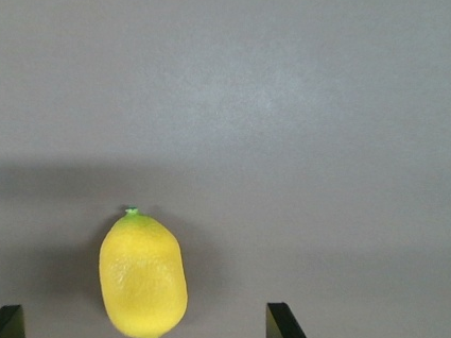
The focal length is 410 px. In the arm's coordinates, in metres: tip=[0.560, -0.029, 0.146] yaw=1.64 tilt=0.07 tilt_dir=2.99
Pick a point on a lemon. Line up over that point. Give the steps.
Lemon: at (142, 275)
Going straight down, the gripper lands at: (152, 246)
Gap right in the image: about -0.006 m
Gap up in the image: about -0.017 m
Image right, in the arm's axes = (cos(yaw), sin(yaw)) = (cos(1.64), sin(1.64)) = (-0.069, 0.998)
Image up, in the arm's axes = (-sin(yaw), cos(yaw)) = (-0.998, -0.069)
Move = gap right * image right + gap up * image up = -0.006 * (-0.069, 0.998) + (-0.017) * (-0.998, -0.069) = (0.017, -0.005) m
Goal = tip + move = (0.560, -0.029) + (0.017, -0.005) = (0.577, -0.034) m
Length of the move = sqrt(0.017^2 + (-0.005)^2) = 0.018 m
Lined up already (within 0.02 m)? 0.018 < 0.02, so yes
